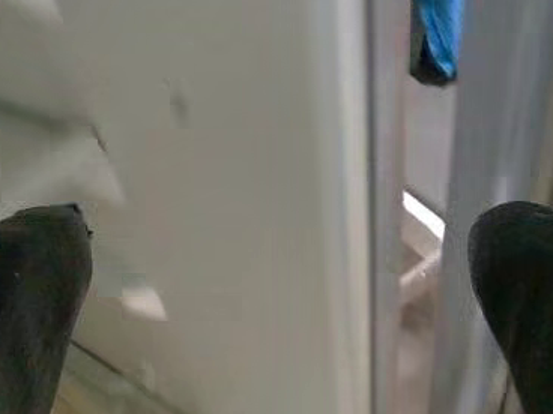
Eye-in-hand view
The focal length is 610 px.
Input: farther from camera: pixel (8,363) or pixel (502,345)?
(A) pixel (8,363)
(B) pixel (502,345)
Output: (B)
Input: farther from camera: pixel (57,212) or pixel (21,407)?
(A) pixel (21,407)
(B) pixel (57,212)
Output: (B)
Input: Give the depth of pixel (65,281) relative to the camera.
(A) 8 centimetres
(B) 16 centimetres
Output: (A)
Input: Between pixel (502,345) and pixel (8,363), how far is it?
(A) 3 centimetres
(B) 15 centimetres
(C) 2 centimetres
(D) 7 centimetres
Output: (D)
